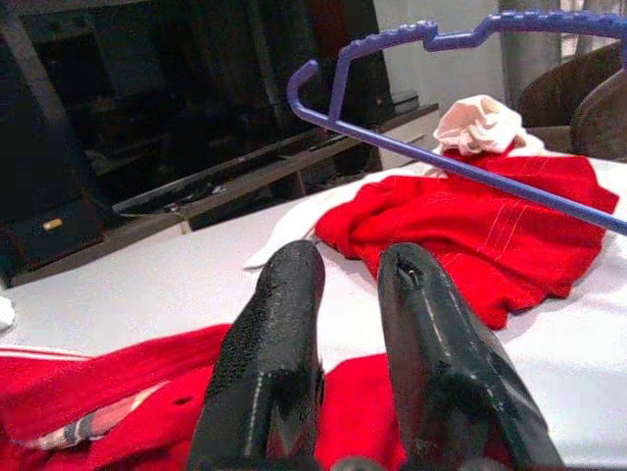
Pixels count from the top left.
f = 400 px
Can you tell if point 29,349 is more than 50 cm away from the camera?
No.
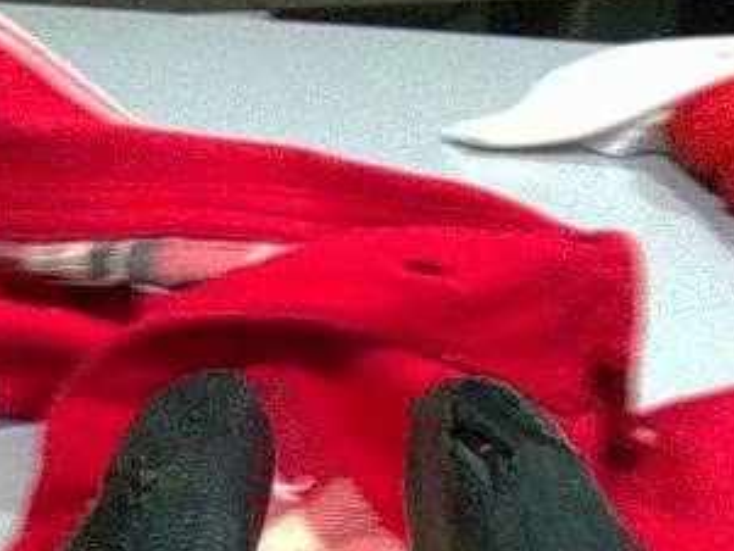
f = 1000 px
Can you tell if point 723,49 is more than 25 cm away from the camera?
Yes.
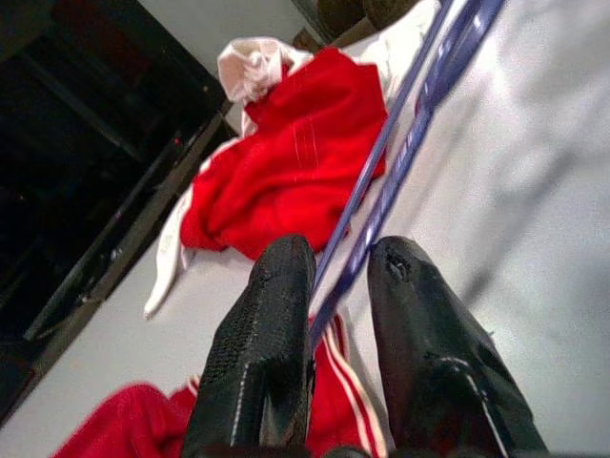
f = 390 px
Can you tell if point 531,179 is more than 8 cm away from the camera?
Yes.
